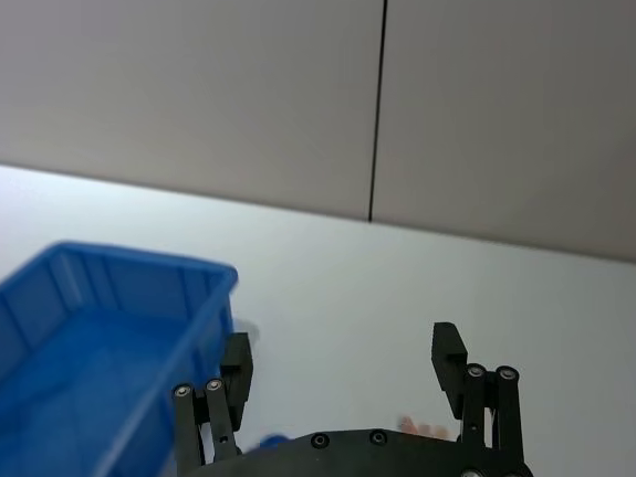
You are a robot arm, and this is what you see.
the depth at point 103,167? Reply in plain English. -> 65.3 cm, roughly.
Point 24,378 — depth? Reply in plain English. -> About 35.5 cm.
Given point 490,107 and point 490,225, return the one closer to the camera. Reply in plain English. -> Point 490,107, by the look of it.
